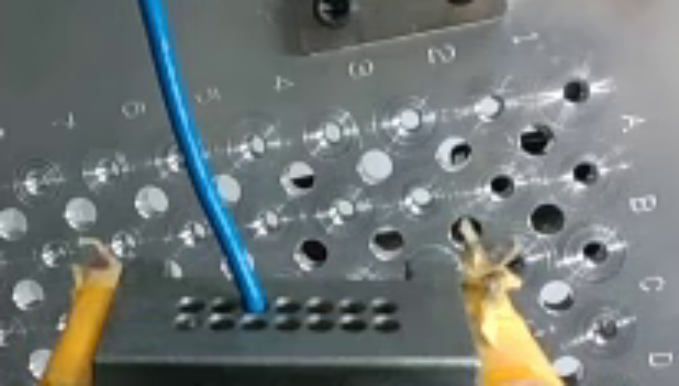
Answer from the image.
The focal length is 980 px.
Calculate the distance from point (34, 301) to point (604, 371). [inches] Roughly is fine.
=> Point (34, 301) and point (604, 371) are 6in apart.
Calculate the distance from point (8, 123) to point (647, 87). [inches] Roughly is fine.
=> Point (8, 123) and point (647, 87) are 6in apart.
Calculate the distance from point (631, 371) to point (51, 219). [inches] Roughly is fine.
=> Point (631, 371) and point (51, 219) are 6in apart.
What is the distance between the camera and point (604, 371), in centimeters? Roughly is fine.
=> Point (604, 371) lies at roughly 26cm from the camera.
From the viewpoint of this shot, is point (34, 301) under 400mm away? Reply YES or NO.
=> YES
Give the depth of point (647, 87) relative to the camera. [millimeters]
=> The camera is separated from point (647, 87) by 243mm.
